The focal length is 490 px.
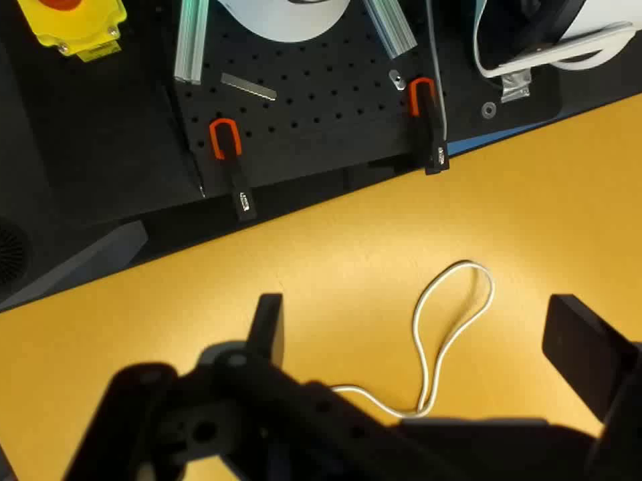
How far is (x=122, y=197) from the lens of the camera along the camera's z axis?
527 millimetres

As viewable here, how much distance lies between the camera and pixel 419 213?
589 mm

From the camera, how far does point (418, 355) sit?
615mm

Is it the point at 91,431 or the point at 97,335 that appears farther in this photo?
the point at 97,335

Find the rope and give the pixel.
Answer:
[415, 321]

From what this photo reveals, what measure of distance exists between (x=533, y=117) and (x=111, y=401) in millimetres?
623

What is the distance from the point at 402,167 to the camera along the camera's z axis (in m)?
0.601

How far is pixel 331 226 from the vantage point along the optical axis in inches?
22.42

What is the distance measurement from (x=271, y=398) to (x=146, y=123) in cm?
48.6

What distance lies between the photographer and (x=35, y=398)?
53.1cm

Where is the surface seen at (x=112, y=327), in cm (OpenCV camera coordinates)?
(-22.7, 9.5, 53.6)

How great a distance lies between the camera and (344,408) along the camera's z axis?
9.0 cm

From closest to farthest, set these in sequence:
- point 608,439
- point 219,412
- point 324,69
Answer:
1. point 608,439
2. point 219,412
3. point 324,69

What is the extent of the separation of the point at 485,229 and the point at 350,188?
0.583 ft

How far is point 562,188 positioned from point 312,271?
0.336m

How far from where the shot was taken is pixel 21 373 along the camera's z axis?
0.525 meters

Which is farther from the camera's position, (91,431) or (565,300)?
(565,300)

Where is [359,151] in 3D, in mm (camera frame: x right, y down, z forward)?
(45, -103, 568)
